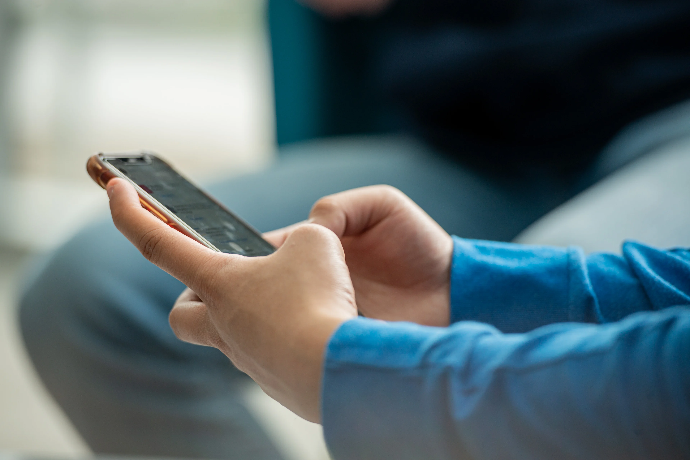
Input: camera to the smartphone distance pls
Report lengths in cm. Leave out the unit.
Output: 54.6
Input: How much farther into the scene does the spot at (676,189) lie than the spot at (657,323)? Report lengths in cm. Leave out the unit.
Output: 22.8
Input: I'd like the distance from the camera to the phone case. Report lengths in cm. Leave out the unit.
Output: 52.1
Input: the spot at (498,270) further than 80 cm from cam
Write 1 for yes and 0 for no.
Output: 0
